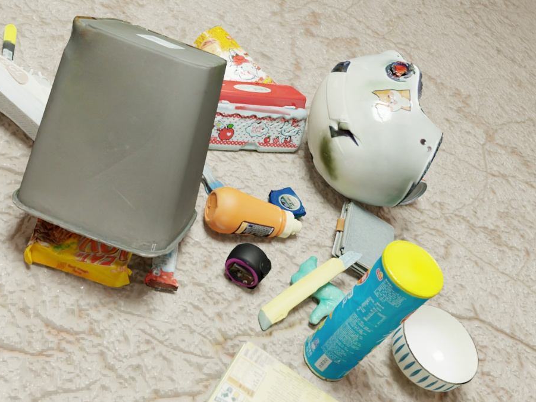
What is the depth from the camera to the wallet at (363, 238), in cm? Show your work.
Edges: (344, 204), (393, 240)
True span parallel to the image plane ~ 9.7 cm
Span in pixels = sqrt((393 - 344)**2 + (240 - 204)**2) = 61 px
Focal length ~ 550 px
Distance = focal length * true span / span in pixels = 550 * 9.7 / 61 = 87.5 cm
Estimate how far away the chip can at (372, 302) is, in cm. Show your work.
Edges: (310, 371), (428, 253)
True span parallel to the image plane ~ 19.7 cm
Span in pixels = sqrt((428 - 310)**2 + (371 - 253)**2) = 167 px
Distance = focal length * true span / span in pixels = 550 * 19.7 / 167 = 64.9 cm
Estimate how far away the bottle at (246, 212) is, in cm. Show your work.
Edges: (208, 194), (299, 232)
True span parallel to the image plane ~ 14.3 cm
Span in pixels = sqrt((299 - 208)**2 + (232 - 194)**2) = 99 px
Distance = focal length * true span / span in pixels = 550 * 14.3 / 99 = 79.4 cm
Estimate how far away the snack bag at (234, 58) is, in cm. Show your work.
Edges: (207, 29), (258, 83)
True span parallel to the image plane ~ 13.9 cm
Span in pixels = sqrt((258 - 207)**2 + (83 - 29)**2) = 74 px
Distance = focal length * true span / span in pixels = 550 * 13.9 / 74 = 103.3 cm
